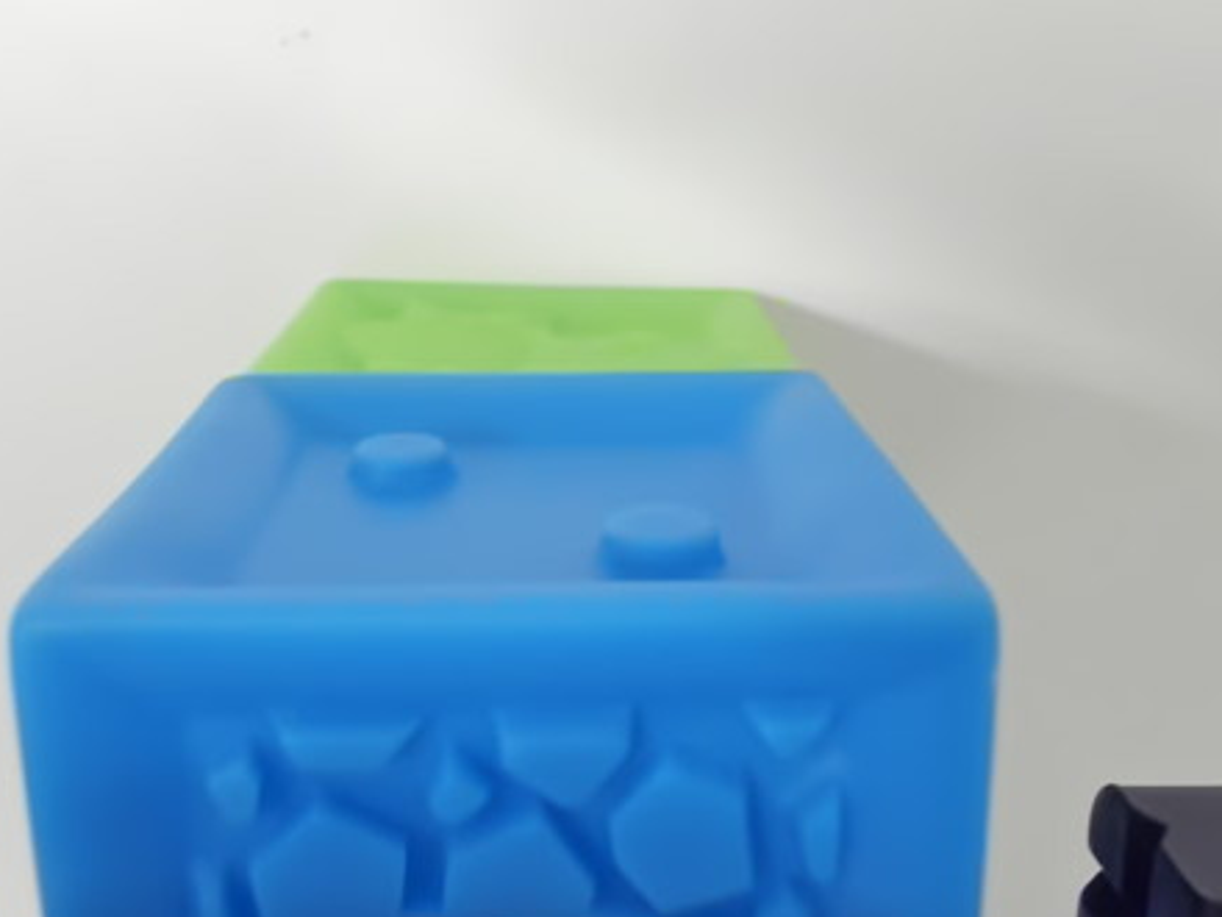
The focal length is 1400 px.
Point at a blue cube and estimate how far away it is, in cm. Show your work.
Location: (509, 740)
Edge pixels: (23, 740), (990, 740)
Span in the image = 990 - 23 = 967 px
True span ~ 5.3 cm
Distance from the camera = focal length * true span / span in the image = 1400 * 5.3 / 967 = 7.7 cm
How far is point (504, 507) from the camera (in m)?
0.10
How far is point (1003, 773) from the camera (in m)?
0.19
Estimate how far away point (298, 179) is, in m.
0.17
